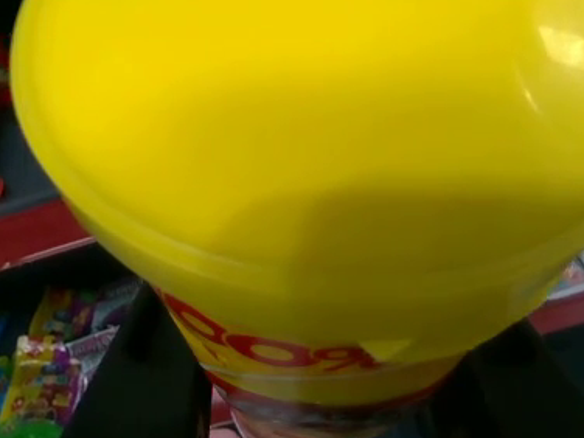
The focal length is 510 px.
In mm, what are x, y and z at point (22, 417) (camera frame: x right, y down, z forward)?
(-376, 276, 683)

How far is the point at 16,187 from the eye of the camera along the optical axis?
0.373 m

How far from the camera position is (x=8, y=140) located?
0.417m

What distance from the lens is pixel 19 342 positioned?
750 millimetres

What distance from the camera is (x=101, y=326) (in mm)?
743

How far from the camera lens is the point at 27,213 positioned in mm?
354

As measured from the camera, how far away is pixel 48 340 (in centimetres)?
74.7

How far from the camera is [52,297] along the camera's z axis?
2.664 ft

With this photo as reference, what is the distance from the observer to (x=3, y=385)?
0.727m

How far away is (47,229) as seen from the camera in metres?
0.356
